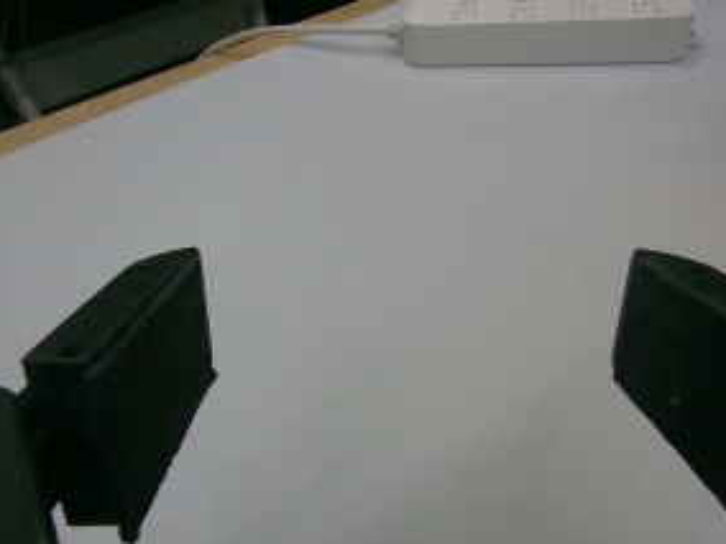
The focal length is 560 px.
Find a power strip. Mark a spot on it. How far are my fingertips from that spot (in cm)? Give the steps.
Where the fingertips would meet: pixel (422, 316), depth ≈ 11.2 cm
Power strip: pixel (461, 31), depth ≈ 40.4 cm
Ahead = object depth − fingertip depth = 40.4 − 11.2 = 29.2 cm
Right of the fingertips ≈ 5.4 cm
Down from the fingertips ≈ -20.3 cm
Total distance = √(ahead² + right² + down²) = √(29.2² + 5.4² + (-20.3)²) = 36.0 cm
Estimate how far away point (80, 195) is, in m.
0.341
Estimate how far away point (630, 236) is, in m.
0.263
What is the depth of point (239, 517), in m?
0.182
